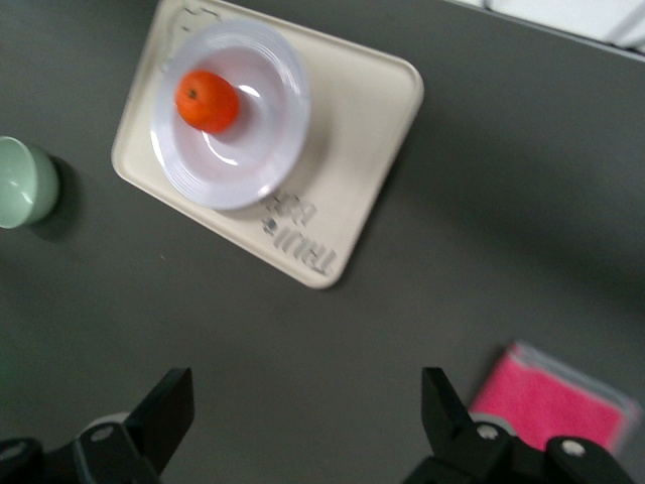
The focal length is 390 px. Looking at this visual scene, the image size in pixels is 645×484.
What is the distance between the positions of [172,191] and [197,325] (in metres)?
0.18

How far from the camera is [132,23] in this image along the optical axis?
0.55 m

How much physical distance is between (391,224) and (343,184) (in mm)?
71

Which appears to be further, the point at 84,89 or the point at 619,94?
the point at 84,89

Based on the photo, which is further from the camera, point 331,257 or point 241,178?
point 241,178

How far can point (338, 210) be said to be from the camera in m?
0.44

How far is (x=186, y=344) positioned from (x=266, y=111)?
325 millimetres

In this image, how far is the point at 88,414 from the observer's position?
60.2cm

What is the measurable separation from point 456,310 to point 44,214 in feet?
1.95

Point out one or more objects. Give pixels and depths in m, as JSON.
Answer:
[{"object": "pink sponge", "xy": [549, 403], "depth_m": 0.361}]

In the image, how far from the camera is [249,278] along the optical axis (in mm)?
492

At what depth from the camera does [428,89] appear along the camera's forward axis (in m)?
0.41

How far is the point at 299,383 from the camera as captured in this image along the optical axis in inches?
18.56

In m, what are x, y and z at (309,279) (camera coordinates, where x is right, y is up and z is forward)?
(-0.018, -0.043, 0.458)

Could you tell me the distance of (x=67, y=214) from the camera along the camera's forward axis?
1.985ft

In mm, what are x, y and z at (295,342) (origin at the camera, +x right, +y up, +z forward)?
(-36, -119, 471)

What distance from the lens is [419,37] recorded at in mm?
409

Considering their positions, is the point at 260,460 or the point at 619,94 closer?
the point at 619,94
